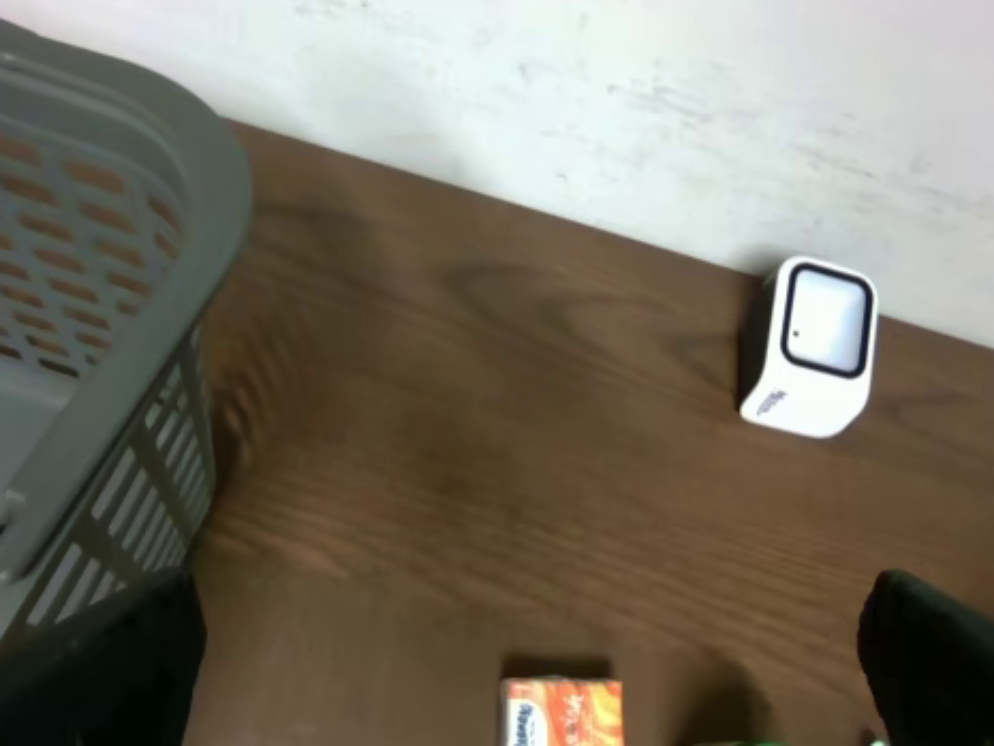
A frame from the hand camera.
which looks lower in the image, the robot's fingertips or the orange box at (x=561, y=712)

the orange box at (x=561, y=712)

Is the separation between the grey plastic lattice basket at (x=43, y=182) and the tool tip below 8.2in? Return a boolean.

false

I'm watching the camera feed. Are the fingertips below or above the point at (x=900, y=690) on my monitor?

above

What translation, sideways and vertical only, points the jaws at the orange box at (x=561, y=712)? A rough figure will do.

1in right; 11in down

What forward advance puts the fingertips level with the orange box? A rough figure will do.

8in

